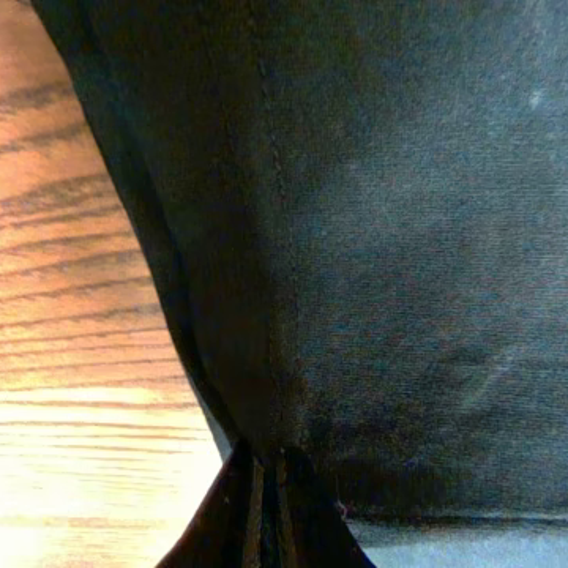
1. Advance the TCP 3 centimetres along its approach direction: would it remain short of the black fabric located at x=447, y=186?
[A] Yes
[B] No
B
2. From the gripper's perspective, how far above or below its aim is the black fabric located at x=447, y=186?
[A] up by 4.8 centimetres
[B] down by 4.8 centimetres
A
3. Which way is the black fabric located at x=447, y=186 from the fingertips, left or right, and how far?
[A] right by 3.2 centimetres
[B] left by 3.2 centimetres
A
